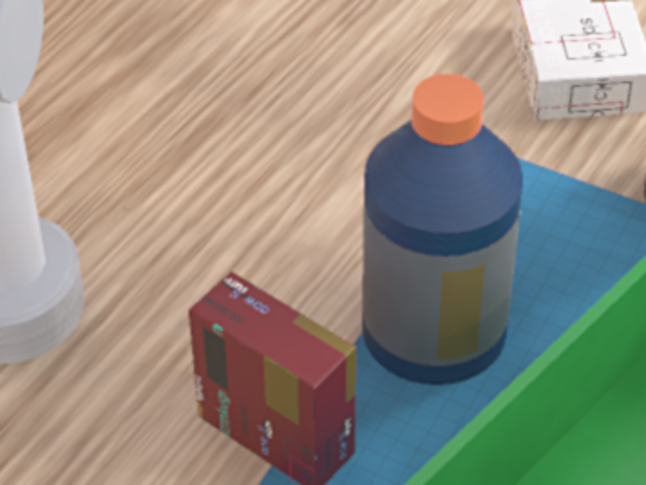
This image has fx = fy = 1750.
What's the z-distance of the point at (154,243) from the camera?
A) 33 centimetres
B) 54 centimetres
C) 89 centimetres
C
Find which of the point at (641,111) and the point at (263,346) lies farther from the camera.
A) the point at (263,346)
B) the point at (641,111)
B
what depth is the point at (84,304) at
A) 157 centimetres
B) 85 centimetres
B
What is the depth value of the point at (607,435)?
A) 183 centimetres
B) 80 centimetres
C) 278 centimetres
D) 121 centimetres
B
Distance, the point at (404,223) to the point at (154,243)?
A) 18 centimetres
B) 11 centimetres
A
